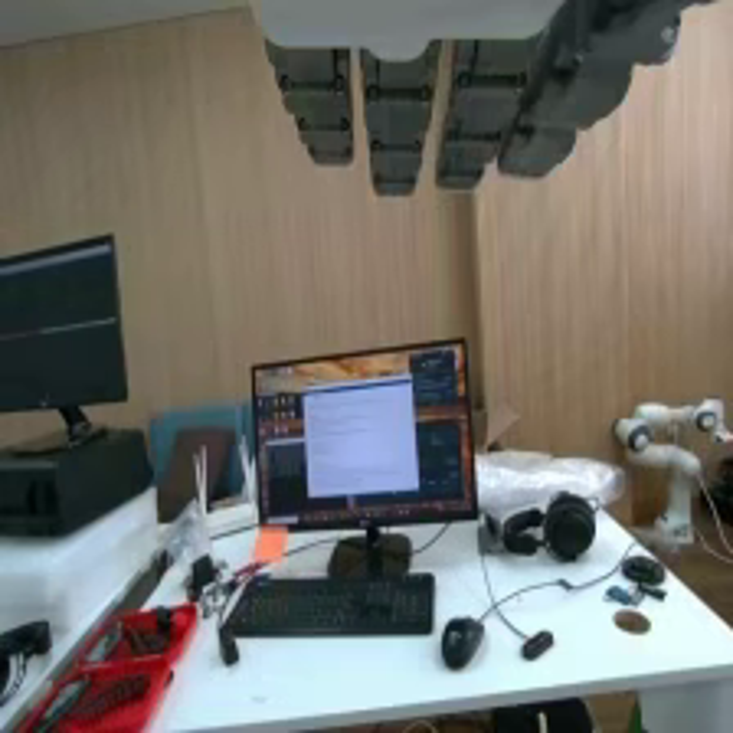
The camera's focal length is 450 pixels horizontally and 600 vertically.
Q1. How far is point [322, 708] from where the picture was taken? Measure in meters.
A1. 0.728 m

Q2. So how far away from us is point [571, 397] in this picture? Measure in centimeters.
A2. 254.1 cm

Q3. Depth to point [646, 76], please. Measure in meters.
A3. 2.461 m

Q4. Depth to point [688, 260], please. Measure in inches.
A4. 99.0 in

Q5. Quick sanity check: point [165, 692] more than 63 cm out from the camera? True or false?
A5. True

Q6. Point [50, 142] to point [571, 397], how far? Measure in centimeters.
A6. 329.2 cm

